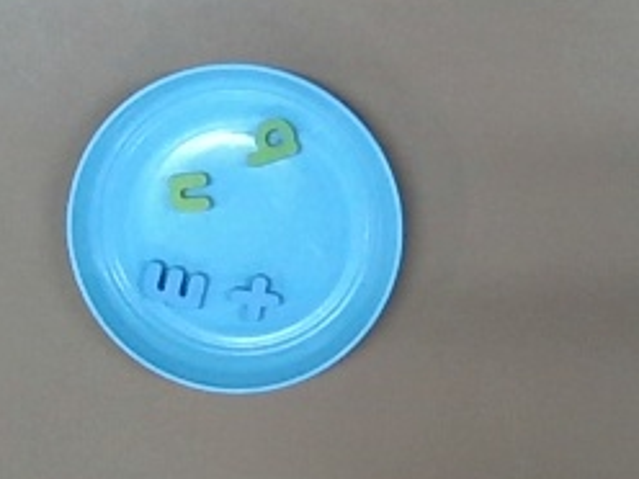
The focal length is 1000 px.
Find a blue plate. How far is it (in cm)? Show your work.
Position in the image: (233, 194)
Edges: (68, 229), (400, 229)
Size in the image = 400 - 68 = 332 px
Real size ≈ 19.8 cm
Depth = focal length × real size / size in the image = 1000 × 19.8 / 332 = 59.6 cm
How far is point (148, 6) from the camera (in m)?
0.595
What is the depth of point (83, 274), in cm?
59.8
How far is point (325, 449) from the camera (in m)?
0.642
